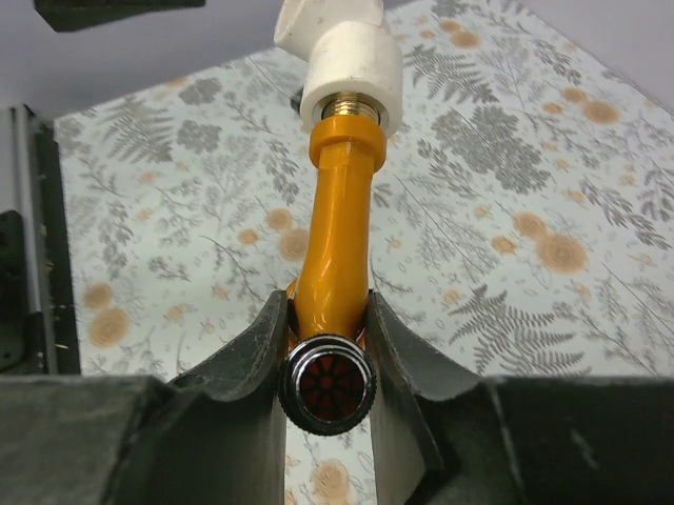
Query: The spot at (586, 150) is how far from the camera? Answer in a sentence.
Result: I'd say 469 millimetres.
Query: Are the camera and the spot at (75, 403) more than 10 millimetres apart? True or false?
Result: true
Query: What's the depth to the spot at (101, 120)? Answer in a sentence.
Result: It's 563 millimetres away.
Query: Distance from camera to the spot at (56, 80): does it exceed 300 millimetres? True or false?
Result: true
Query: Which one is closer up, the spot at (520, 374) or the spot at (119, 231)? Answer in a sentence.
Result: The spot at (520, 374) is closer to the camera.
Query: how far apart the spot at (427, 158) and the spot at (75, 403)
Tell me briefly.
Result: Somewhere around 483 millimetres.
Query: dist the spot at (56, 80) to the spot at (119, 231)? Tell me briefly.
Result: Roughly 305 millimetres.
